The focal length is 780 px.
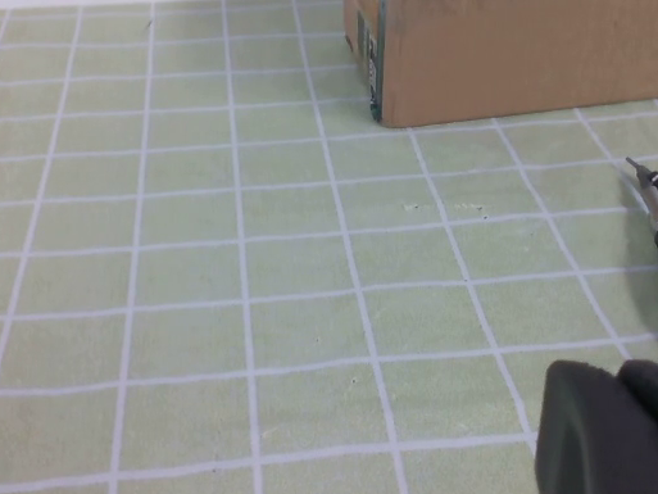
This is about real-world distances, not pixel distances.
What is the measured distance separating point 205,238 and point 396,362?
11.4cm

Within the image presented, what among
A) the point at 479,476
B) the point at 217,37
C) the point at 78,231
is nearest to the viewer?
the point at 479,476

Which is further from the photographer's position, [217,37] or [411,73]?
[217,37]

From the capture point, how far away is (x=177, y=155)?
41.8 centimetres

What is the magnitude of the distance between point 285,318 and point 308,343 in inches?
0.67

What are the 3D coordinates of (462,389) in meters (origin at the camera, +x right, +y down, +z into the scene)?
(0.051, 0.054, 0.296)

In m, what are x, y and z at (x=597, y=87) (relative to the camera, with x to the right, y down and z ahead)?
(0.148, -0.088, 0.441)

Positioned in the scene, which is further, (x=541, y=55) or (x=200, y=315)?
(x=541, y=55)

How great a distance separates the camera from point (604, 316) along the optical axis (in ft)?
1.069

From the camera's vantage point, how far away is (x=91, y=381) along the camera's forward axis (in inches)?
11.79

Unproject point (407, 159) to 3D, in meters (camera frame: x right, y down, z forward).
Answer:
(0.041, -0.046, 0.413)

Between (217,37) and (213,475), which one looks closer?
(213,475)

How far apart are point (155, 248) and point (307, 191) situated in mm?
82

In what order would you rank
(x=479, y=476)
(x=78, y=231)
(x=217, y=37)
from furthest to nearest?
(x=217, y=37) > (x=78, y=231) > (x=479, y=476)

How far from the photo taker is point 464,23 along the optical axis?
1.304ft

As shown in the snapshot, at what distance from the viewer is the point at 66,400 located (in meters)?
0.292

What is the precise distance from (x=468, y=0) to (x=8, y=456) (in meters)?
0.291

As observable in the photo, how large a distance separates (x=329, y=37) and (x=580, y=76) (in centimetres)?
16.8

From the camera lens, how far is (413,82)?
0.416m

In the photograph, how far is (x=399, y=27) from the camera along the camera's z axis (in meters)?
0.393

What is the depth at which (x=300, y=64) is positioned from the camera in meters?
0.492

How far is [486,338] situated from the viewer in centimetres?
31.6

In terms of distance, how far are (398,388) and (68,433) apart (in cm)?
12.3
